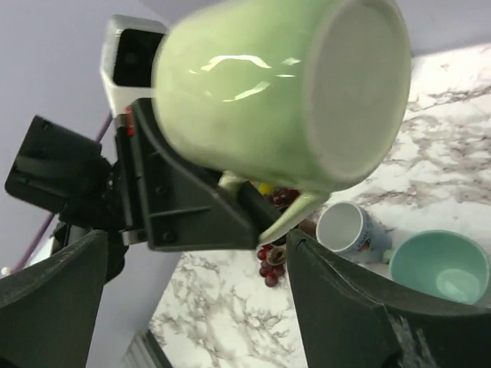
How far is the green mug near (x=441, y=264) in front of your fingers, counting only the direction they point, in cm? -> 10.7
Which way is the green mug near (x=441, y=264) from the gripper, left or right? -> right
